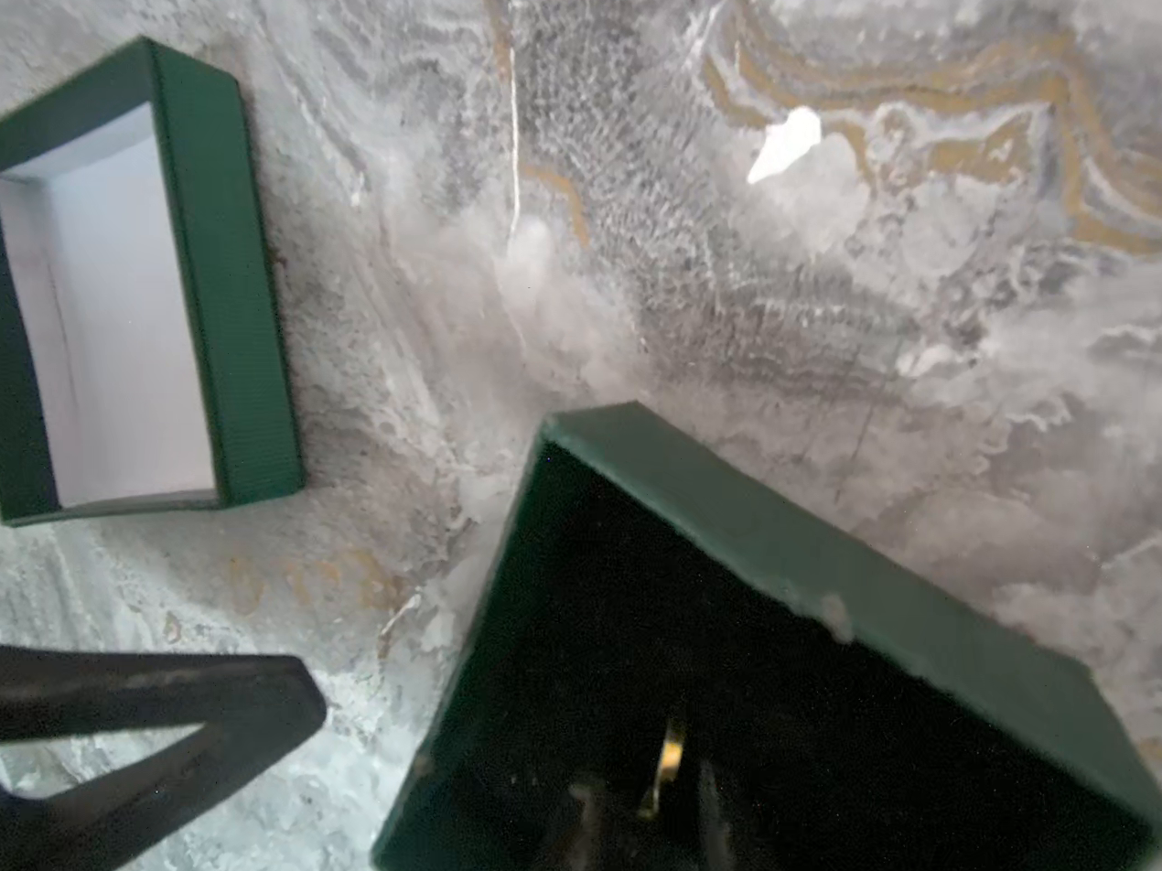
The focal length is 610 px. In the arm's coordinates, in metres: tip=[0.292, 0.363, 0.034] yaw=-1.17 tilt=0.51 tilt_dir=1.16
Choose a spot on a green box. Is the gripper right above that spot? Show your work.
Green box: pixel (98, 200)
Spot straight below the gripper: (692, 752)
Offset right in the picture ≈ -0.159 m
Offset up in the picture ≈ 0.103 m
Picture right, in the arm's axes = (cos(yaw), sin(yaw)) = (cos(-1.17), sin(-1.17)) = (0.390, -0.921)
Picture up, in the arm's axes = (-sin(yaw), cos(yaw)) = (0.921, 0.390)
Move = offset right × picture right + offset up × picture up = -0.159 × (0.390, -0.921) + 0.103 × (0.921, 0.390) = (0.033, 0.187) m
Goal = tip + move = (0.292, 0.363) + (0.033, 0.187) = (0.325, 0.550) m
Length of the move = √(0.033² + 0.187²) = 0.190 m
Lined up (within 0.02 m)? 0.190 ≥ 0.02, so no
